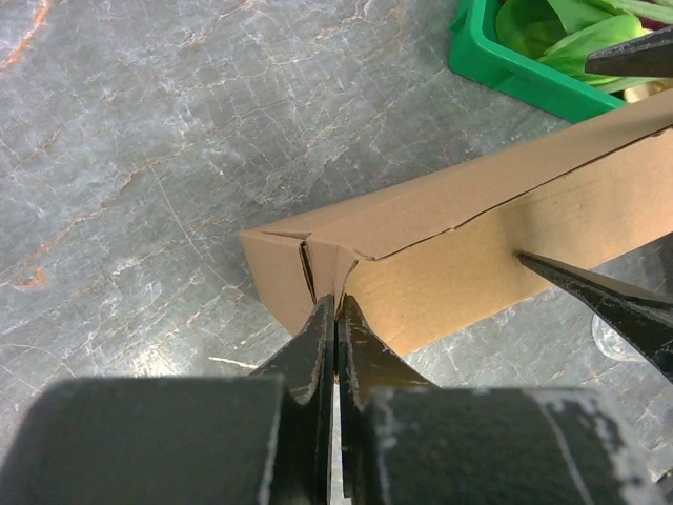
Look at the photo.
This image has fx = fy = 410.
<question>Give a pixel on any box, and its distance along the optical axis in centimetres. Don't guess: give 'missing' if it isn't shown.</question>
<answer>(473,242), 19.0 centimetres</answer>
